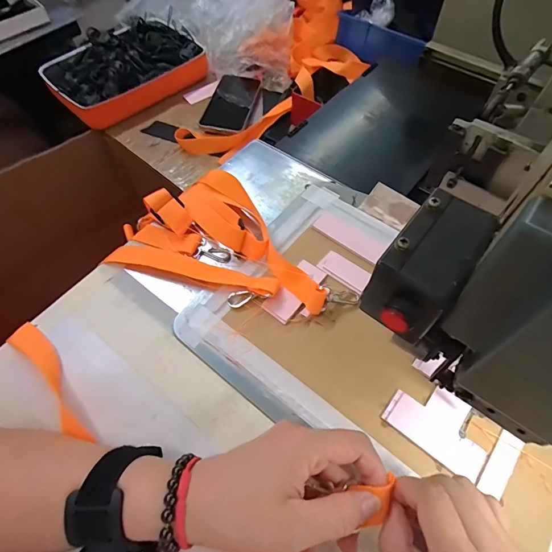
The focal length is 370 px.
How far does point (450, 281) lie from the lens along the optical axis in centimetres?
17.7

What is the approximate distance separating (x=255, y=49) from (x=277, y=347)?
0.57 m

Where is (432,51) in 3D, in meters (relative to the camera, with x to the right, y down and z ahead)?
(0.201, -0.289, 0.477)

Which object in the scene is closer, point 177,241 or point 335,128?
point 177,241

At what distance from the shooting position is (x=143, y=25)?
0.69 m

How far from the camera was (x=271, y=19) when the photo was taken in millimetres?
654

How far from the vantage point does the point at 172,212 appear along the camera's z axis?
0.40 meters

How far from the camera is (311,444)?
231mm

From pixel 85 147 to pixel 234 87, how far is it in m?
0.30

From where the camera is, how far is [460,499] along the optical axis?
0.725 ft

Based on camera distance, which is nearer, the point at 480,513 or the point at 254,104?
the point at 480,513

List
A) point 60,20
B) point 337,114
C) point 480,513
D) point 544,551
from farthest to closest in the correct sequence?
point 60,20, point 337,114, point 544,551, point 480,513

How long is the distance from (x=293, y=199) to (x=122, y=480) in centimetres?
32.3

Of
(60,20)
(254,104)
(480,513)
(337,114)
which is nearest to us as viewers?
(480,513)

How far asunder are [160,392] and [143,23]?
69.9 centimetres

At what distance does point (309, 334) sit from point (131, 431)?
0.574 ft

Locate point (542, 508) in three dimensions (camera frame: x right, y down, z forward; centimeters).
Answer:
(19.9, 17.4, 27.7)

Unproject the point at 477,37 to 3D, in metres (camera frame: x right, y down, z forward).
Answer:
(0.286, -0.339, 0.525)

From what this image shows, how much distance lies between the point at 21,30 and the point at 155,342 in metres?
0.73

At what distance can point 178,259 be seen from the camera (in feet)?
1.28

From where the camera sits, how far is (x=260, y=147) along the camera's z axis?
488mm

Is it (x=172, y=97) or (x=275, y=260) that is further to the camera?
(x=172, y=97)

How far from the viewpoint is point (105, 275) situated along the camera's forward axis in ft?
1.26
